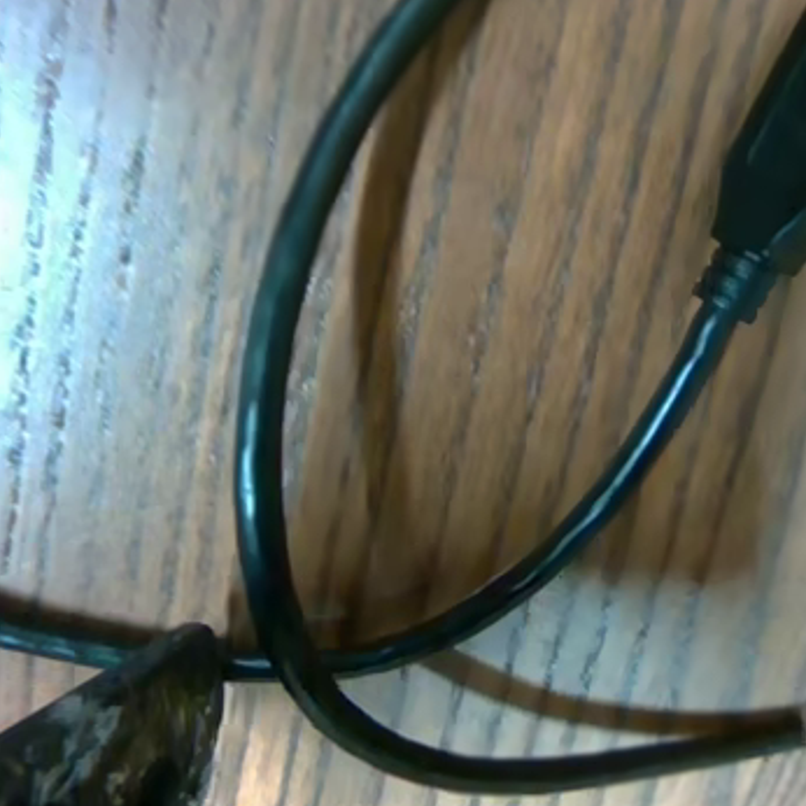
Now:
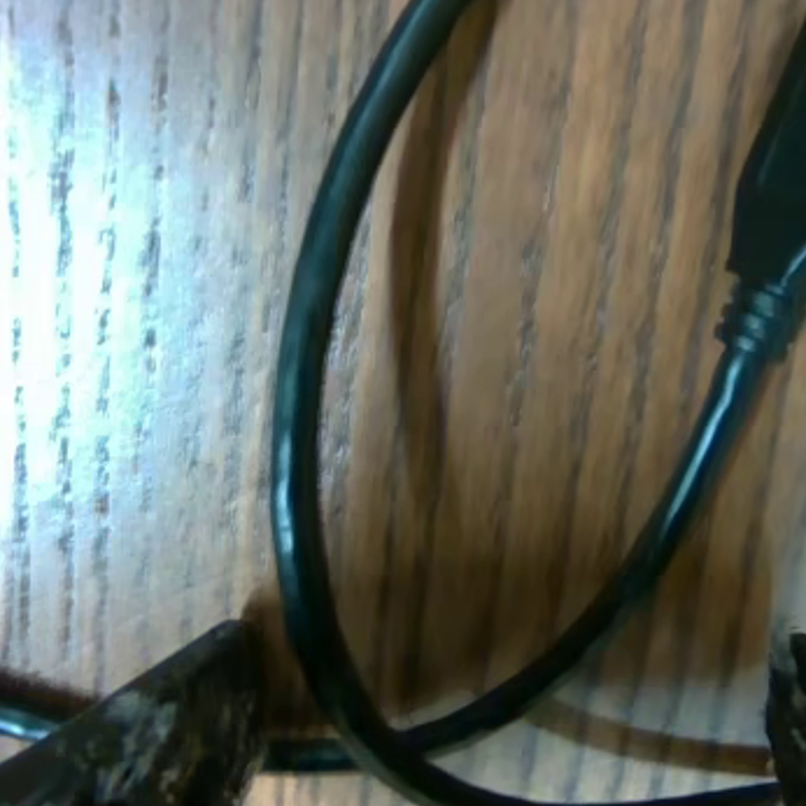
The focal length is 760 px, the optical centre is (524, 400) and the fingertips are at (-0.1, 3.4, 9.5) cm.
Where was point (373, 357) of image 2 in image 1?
[345, 298]
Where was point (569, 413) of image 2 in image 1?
[527, 366]
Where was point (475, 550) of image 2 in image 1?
[426, 490]
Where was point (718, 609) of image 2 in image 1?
[645, 559]
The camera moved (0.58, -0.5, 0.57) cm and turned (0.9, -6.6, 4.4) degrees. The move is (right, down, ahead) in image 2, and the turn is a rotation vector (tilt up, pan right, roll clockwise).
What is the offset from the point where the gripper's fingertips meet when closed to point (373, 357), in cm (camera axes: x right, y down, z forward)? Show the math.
Same point in image 1: (345, 298)
Lens distortion: small
With the camera's turn undone = (345, 298) rotated by (-0.9, 6.6, -4.4) degrees = (429, 322)
Disparity in x = 429 - 373 = 56 px
Pixels from centre = 429 - 524 = -95 px
Depth = (focal length * move right - pixels from centre * move ahead) / disparity = (760 * 0.58 - (-95) * 0.57) / 56 = (440.8 - (-54.15)) / 56 = 494.95 / 56 = 8.8 cm
Right of the camera = (x - centre x) * depth / focal length = (373 - 524) * 8.8 / 760 = -1.7 cm
Down from the camera = (y - centre y) * depth / focal length = (357 - 400) * 8.8 / 760 = -0.5 cm
Offset = (right, down, depth) - fingertips = (-1.7, -0.5, 8.8) - (-0.1, 3.4, 9.5) = (-1.6, -3.9, -0.7) cm
Is that point where the fingertips would close? no
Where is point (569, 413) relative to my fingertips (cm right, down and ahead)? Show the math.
Same point in image 1: (527, 366)
Lens distortion: small
With the camera's turn undone = (527, 366) rotated by (-0.9, 6.6, -4.4) degrees = (613, 374)
Disparity in x = 613 - 569 = 44 px
Pixels from centre = 613 - 524 = 89 px
Depth = (focal length * move right - pixels from centre * move ahead) / disparity = (760 * 0.58 - 89 * 0.57) / 44 = (440.8 - 50.73) / 44 = 390.07 / 44 = 8.9 cm
Right of the camera = (x - centre x) * depth / focal length = (569 - 524) * 8.9 / 760 = 0.5 cm
Down from the camera = (y - centre y) * depth / focal length = (413 - 400) * 8.9 / 760 = 0.2 cm
Offset = (right, down, depth) - fingertips = (0.5, 0.2, 8.9) - (-0.1, 3.4, 9.5) = (0.6, -3.2, -0.6) cm
Is that point where the fingertips would close? no
